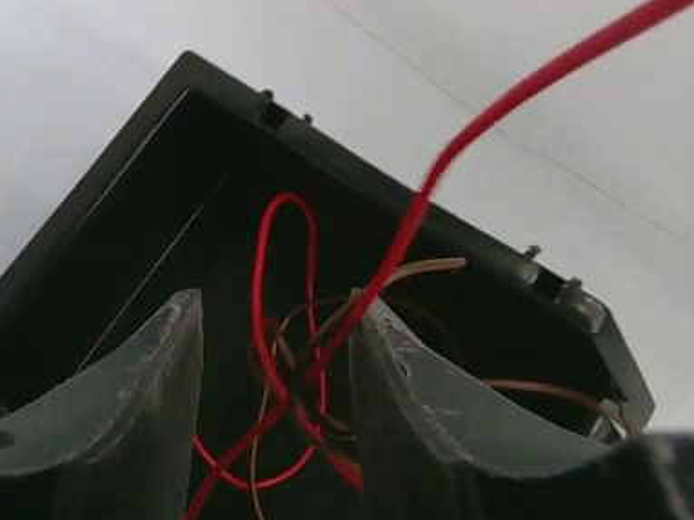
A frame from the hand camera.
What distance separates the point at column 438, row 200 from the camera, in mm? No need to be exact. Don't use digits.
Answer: two hundred eighty-three millimetres
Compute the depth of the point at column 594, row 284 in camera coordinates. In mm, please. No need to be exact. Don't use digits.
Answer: two hundred seventy-nine millimetres
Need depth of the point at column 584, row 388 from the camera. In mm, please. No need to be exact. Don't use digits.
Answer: two hundred thirty millimetres
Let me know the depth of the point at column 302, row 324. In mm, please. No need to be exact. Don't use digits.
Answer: two hundred sixty-five millimetres
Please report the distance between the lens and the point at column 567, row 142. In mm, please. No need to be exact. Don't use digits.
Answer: two hundred ninety-three millimetres
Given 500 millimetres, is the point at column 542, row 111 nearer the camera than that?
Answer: yep
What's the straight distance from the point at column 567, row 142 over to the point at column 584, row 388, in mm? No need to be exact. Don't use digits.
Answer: one hundred nine millimetres
